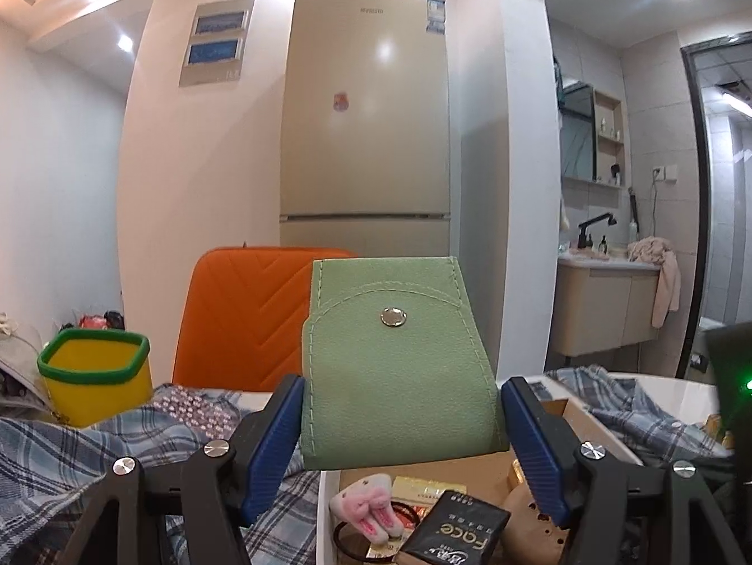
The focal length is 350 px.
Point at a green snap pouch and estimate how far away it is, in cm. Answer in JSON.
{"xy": [398, 372], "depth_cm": 12.0}
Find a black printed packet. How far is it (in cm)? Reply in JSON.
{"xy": [451, 547], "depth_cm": 14.8}
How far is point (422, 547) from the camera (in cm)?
14.8
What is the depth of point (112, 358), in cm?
29.0
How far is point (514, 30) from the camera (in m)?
1.039
